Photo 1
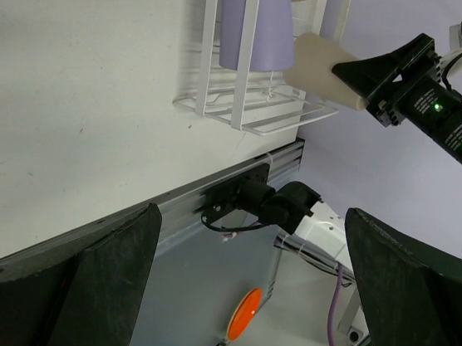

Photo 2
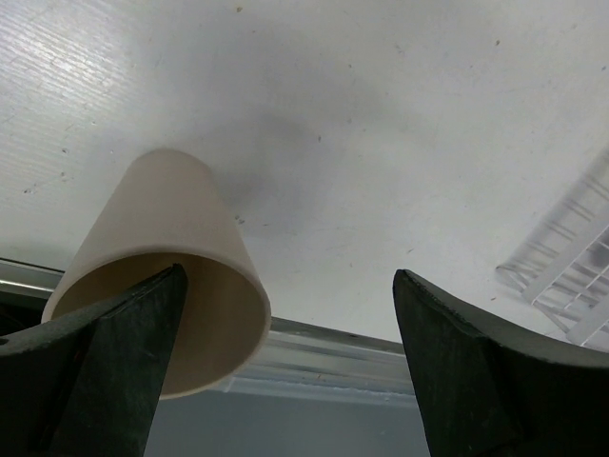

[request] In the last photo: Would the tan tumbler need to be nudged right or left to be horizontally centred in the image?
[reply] Right
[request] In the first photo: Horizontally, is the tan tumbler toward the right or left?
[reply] Right
